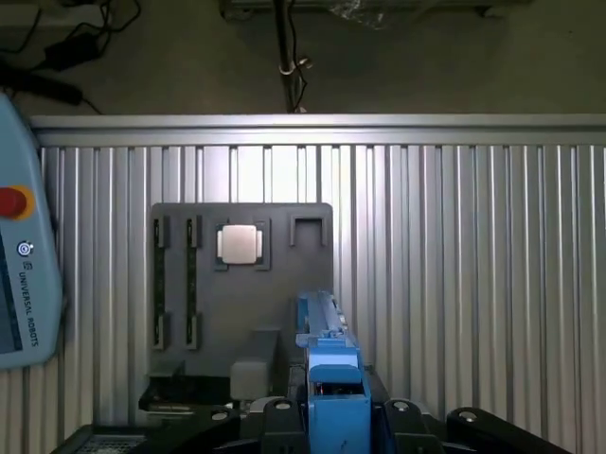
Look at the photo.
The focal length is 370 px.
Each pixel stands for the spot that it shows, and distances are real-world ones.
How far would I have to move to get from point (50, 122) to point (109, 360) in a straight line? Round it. 28 centimetres.
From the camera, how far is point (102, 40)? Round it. 126 centimetres.
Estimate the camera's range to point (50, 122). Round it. 43 centimetres.
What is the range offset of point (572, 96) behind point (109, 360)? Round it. 83 centimetres.
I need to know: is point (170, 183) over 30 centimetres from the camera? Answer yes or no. Yes.
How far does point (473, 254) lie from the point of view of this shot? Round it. 43 centimetres.
